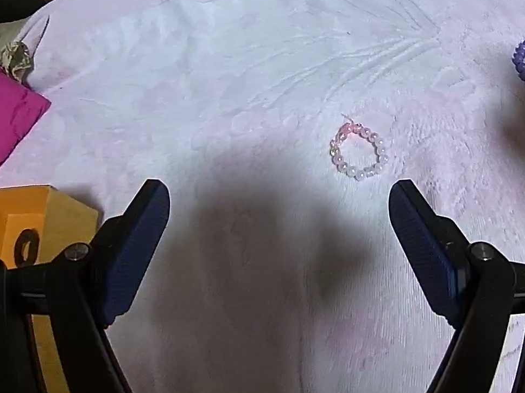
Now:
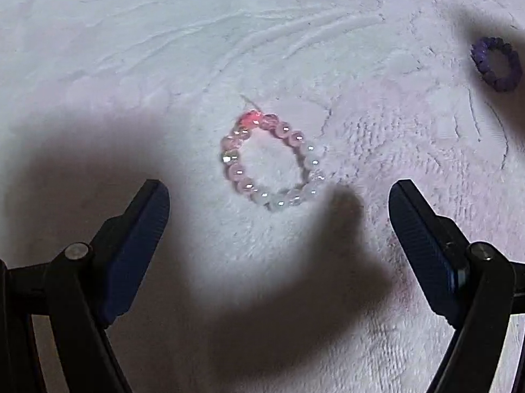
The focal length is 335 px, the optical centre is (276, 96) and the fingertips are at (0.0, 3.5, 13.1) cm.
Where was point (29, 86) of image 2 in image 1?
[203, 121]
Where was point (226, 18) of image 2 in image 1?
[330, 59]
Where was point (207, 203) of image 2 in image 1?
[321, 178]
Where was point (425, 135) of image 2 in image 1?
[459, 128]
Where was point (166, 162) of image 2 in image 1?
[296, 158]
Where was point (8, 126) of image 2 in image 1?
[192, 147]
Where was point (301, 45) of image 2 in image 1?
[378, 75]
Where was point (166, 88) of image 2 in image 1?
[296, 113]
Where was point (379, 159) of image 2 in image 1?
[424, 146]
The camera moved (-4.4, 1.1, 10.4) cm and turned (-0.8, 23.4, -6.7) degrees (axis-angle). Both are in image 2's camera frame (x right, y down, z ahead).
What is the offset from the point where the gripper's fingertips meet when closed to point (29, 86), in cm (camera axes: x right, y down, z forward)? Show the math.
Match in image 1: (203, 121)
Lens distortion: too large to triangulate
Estimated depth ≈ 16.8 cm
Right of the camera ≈ -15.6 cm
Down from the camera ≈ -0.6 cm
From the fingertips = (right, down, depth) - fingertips = (-15.6, -0.6, 16.8) - (0.0, 3.5, 13.1) = (-15.6, -4.1, 3.7) cm
Would closing now pinch that exact spot? no
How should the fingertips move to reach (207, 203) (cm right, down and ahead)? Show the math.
Match in image 1: (321, 178)
Lens distortion: too large to triangulate
Estimated depth ≈ 13.4 cm
Right of the camera ≈ -2.9 cm
Down from the camera ≈ 4.5 cm
From the fingertips = (right, down, depth) - fingertips = (-2.9, 4.5, 13.4) - (0.0, 3.5, 13.1) = (-2.9, 1.0, 0.3) cm
Would closing now pinch that exact spot? maybe
